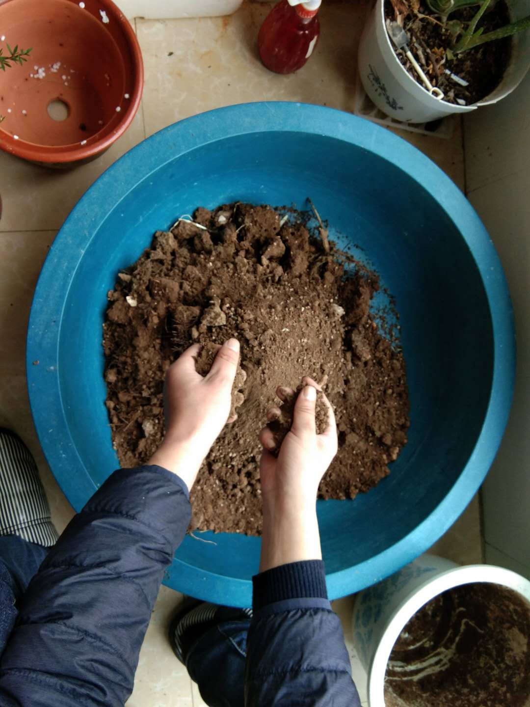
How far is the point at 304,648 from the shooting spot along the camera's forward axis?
2.07 feet

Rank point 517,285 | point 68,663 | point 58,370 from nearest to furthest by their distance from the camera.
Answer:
point 68,663, point 58,370, point 517,285

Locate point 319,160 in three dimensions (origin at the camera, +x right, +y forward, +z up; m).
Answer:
(0.11, 1.03, 0.39)

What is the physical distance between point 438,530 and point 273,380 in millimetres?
417

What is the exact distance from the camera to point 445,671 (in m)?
1.06

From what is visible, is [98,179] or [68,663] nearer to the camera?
[68,663]

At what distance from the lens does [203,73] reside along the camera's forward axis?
1146 millimetres

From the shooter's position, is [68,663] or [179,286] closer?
[68,663]

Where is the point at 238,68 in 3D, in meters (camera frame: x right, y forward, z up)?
(-0.06, 1.15, 0.64)

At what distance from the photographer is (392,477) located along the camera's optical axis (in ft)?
3.52

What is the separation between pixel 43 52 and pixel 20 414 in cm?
74

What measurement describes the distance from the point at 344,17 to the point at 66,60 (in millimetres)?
629

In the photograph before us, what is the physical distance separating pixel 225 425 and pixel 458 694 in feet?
2.35

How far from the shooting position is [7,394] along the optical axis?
109 centimetres

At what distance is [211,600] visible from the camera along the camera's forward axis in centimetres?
89

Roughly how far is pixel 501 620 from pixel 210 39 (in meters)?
1.37

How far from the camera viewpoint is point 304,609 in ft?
2.18

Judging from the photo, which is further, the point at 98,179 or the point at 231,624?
the point at 231,624

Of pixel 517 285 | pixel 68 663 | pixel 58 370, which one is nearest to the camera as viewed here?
pixel 68 663

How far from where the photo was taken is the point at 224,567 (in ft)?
3.18

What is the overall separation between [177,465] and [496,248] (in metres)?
0.82

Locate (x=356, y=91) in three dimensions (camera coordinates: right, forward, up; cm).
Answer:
(21, 117, 60)

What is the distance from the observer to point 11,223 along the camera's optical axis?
110 cm
